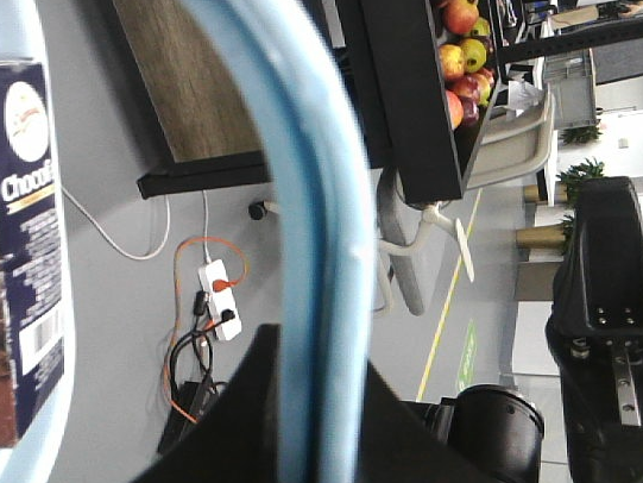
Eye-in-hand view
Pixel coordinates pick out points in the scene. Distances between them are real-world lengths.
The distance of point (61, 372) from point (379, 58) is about 0.860 m.
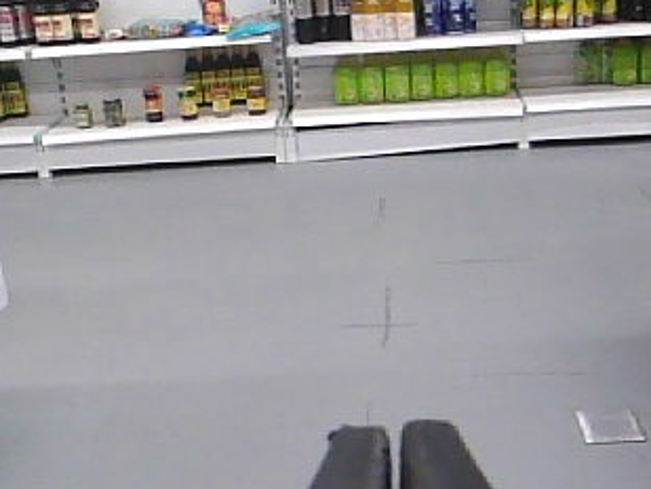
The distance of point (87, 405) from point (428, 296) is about 0.900 m.
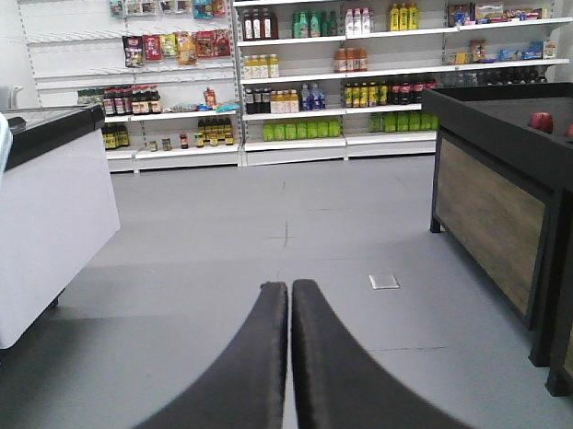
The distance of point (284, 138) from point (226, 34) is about 1.033 m.
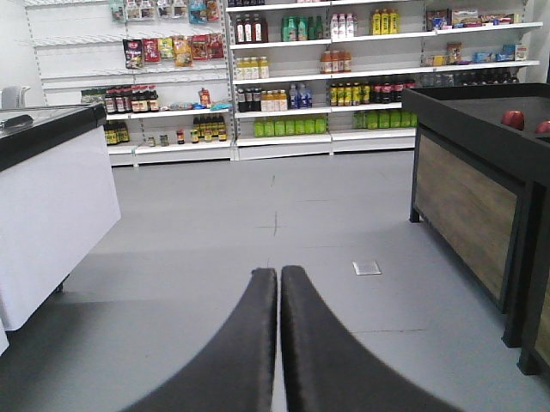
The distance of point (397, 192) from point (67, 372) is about 2.232 m.
